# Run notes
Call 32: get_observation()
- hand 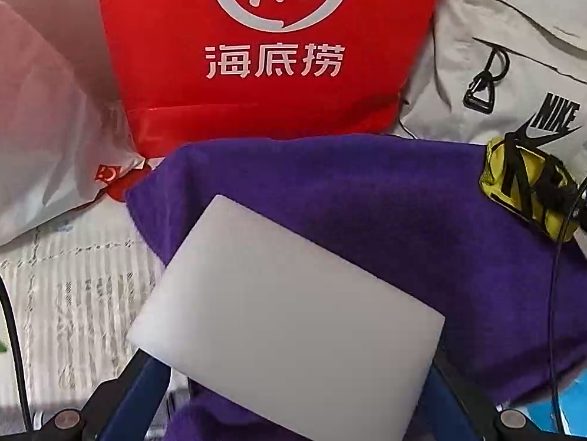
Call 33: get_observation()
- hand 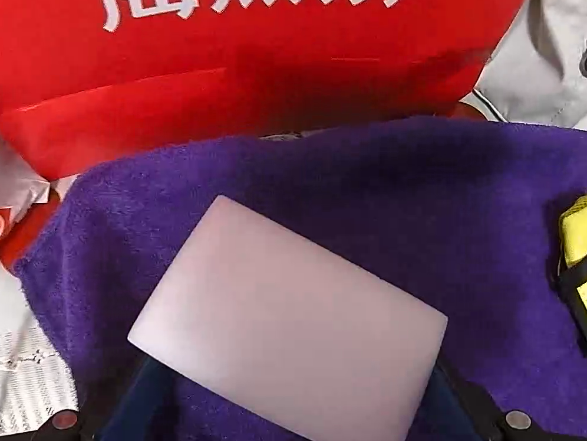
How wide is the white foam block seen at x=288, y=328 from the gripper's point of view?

about 1.9 inches

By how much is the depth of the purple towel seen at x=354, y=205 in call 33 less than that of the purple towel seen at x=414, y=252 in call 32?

4.7 inches

